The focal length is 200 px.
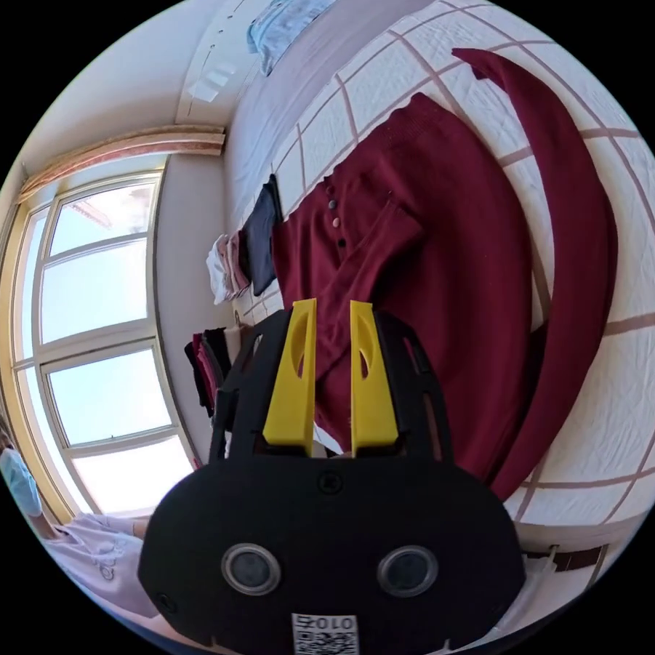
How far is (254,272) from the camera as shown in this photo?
0.706m

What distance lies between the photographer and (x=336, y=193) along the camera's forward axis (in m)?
0.301

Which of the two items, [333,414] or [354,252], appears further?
[333,414]

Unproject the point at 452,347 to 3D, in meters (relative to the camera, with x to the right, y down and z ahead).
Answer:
(0.138, 0.022, 0.198)

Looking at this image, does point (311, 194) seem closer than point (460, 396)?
No

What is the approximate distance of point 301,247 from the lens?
0.409m

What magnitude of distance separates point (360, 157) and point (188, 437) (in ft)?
4.993

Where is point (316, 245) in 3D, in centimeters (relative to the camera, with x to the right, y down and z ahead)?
(-2.1, -15.2, 36.0)

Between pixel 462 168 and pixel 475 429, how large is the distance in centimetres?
29.1

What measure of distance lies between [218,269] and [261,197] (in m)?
0.388

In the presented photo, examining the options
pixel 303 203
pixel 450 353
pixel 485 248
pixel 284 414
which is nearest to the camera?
pixel 284 414

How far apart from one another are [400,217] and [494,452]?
300mm

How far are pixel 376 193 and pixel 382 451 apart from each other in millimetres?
289

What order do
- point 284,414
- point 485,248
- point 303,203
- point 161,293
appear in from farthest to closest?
point 161,293 > point 303,203 > point 485,248 > point 284,414

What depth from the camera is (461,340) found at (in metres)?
0.188

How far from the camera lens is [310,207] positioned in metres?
0.368

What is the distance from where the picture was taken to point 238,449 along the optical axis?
0.178 feet

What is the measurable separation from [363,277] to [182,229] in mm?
1402

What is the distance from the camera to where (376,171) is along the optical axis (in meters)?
0.228

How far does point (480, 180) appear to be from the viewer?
0.136 metres

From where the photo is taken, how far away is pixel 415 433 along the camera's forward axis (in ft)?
0.193

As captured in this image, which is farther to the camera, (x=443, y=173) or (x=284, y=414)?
(x=443, y=173)

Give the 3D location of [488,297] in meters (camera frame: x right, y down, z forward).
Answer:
(0.157, -0.030, 0.159)
